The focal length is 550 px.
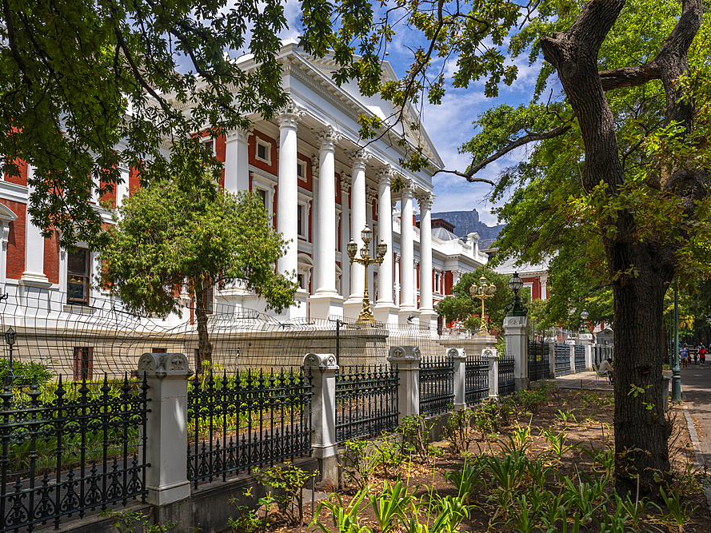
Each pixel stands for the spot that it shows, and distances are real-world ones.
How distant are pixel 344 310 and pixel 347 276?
4.06m

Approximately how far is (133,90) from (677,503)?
9.14 meters

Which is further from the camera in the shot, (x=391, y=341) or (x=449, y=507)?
(x=391, y=341)

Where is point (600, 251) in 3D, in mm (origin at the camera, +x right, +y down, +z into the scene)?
(2906, -180, 6555)

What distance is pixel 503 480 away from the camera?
6226mm

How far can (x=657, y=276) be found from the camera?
254 inches

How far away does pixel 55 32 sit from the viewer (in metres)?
6.24

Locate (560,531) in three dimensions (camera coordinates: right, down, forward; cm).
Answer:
(195, 253, 525)

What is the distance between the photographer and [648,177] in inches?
267

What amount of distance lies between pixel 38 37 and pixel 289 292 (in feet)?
40.8

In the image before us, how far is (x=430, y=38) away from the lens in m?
7.46

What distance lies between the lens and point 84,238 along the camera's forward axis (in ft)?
33.6

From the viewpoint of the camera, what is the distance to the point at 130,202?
17.8 metres

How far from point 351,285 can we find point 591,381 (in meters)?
14.1

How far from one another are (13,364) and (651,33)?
17.3 metres

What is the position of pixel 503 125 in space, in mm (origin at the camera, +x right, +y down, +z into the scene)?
(4055, -3859, 15113)

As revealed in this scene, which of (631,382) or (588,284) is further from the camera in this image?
(588,284)

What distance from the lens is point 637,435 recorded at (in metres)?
6.28

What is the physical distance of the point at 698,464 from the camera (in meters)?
8.15

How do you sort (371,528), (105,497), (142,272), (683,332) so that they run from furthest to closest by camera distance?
(683,332)
(142,272)
(371,528)
(105,497)

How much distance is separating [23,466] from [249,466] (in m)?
3.13

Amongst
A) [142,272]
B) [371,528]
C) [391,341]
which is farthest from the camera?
[391,341]

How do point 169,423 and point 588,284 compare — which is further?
point 588,284
